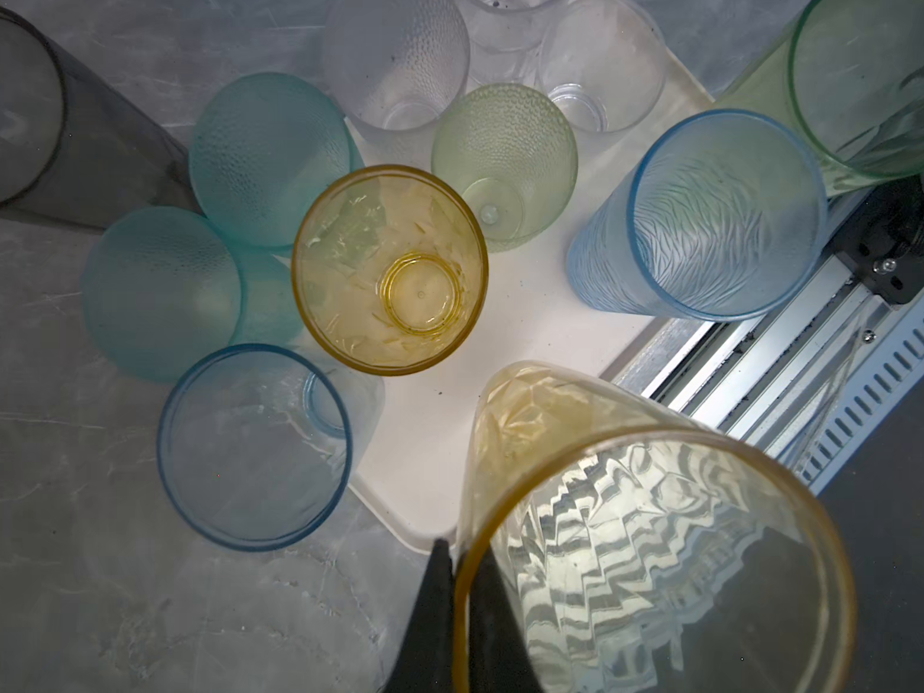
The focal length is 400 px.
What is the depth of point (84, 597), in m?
0.32
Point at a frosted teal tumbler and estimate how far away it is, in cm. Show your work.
Pixel: (273, 149)
Opposite edges: (209, 219), (322, 93)
Span in pixels = sqrt((322 - 209)^2 + (219 - 93)^2) = 169 px
Real span: about 7.8 cm
Distance from the camera = focal length * real span / span in pixels = 400 * 7.8 / 169 = 18.5 cm
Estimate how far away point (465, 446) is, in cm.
30.9
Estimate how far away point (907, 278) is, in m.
0.30
